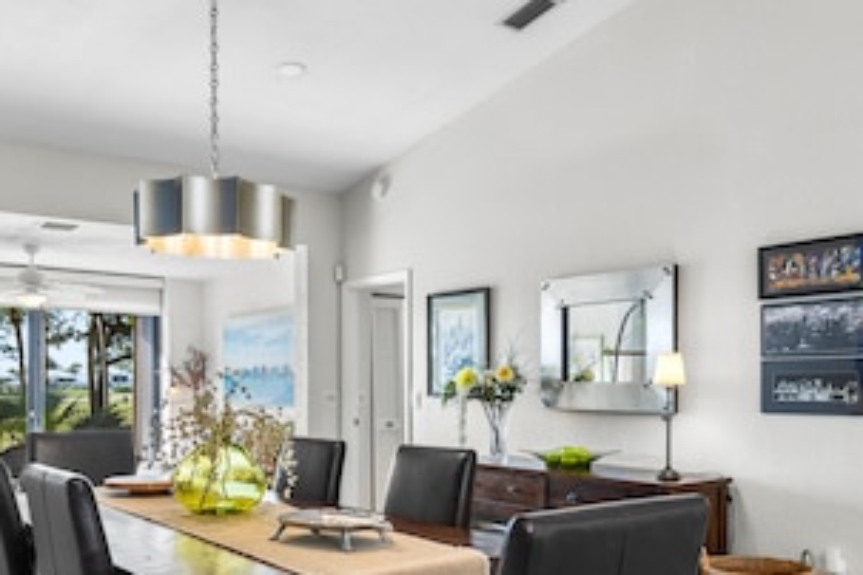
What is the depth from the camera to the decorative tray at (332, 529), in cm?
252.1
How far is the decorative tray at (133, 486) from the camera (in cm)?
347.3
